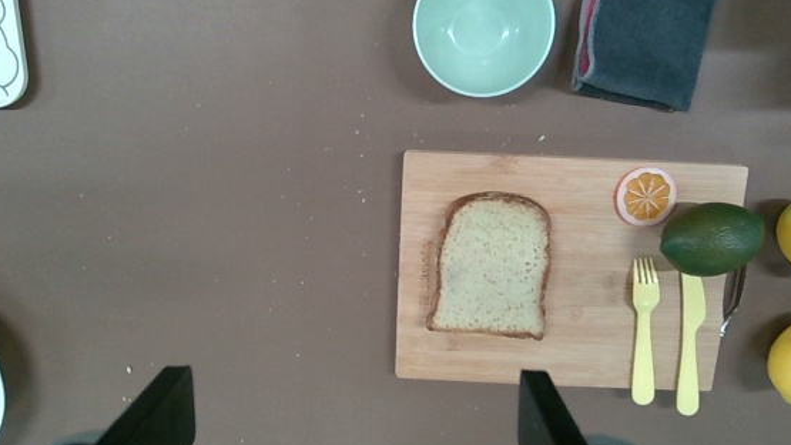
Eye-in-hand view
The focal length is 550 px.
[request] What is the lateral distance, with direction, from the gripper tips to the green bowl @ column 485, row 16? [millimetres] Tell me briefly.
[reply] I'd say 92 mm to the right.
[request] What is the lateral distance, with direction, from the gripper tips to the darker bread slice @ column 495, row 247? [millimetres] Tell me briefly.
[reply] I'd say 108 mm to the right.
[request] how far is the green bowl off the gripper line vertically in the hand cam
[millimetres] Tell me briefly.
[reply] Go 169 mm up.
